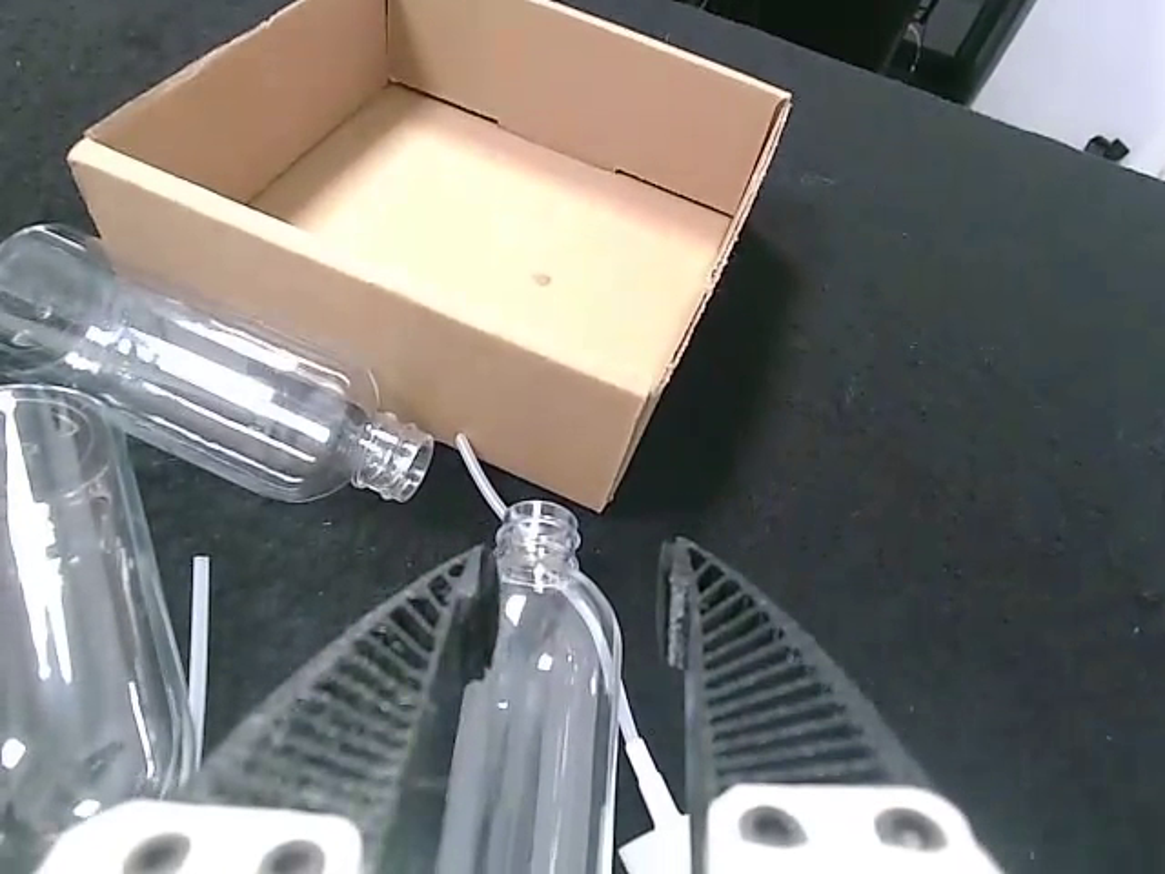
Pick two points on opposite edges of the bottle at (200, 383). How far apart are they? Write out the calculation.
Physical size ≈ 3.4 cm
Endpoints: (170, 452), (231, 317)
Size in pixels = √((231 − 170)² + (452 − 317)²) = 148 px
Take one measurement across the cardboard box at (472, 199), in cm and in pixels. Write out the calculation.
Physical size ≈ 15.7 cm
Endpoints: (189, 68), (702, 307)
Size in pixels = √((702 − 189)² + (307 − 68)²) = 566 px
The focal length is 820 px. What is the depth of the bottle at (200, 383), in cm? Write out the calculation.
Distance = focal length × physical size / size in pixels = 820 × 3.4 / 148 = 18.8 cm
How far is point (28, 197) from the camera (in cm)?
24.6
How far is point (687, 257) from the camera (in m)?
0.274
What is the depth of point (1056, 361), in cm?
27.6
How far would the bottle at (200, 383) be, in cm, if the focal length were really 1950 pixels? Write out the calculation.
Distance = focal length × physical size / size in pixels = 1950 × 3.4 / 148 = 44.8 cm
